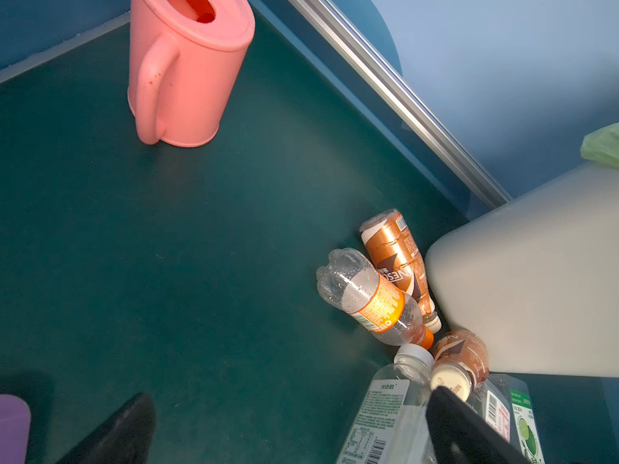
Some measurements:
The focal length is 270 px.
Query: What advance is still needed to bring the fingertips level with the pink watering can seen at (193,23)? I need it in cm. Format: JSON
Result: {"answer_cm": 17.7}
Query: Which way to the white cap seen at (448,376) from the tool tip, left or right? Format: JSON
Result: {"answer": "right"}
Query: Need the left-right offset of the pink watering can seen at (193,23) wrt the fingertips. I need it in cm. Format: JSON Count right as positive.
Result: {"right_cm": -6.5}
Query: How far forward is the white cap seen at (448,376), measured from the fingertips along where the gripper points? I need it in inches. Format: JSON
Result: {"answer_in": 4.3}
